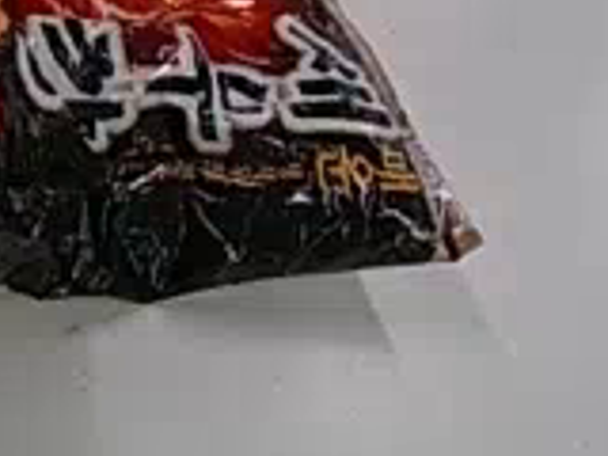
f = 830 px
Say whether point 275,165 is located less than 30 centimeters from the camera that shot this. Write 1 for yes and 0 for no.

1

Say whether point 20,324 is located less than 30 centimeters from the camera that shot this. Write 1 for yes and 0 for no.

1

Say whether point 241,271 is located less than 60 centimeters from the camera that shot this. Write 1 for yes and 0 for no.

1

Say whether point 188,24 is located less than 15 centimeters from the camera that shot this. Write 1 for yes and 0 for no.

0

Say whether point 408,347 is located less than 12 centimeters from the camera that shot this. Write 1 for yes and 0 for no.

0

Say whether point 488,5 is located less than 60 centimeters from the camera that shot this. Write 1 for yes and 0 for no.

1

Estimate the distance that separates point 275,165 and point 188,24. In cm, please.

5.2 centimeters.

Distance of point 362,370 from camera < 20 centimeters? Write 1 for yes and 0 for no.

0

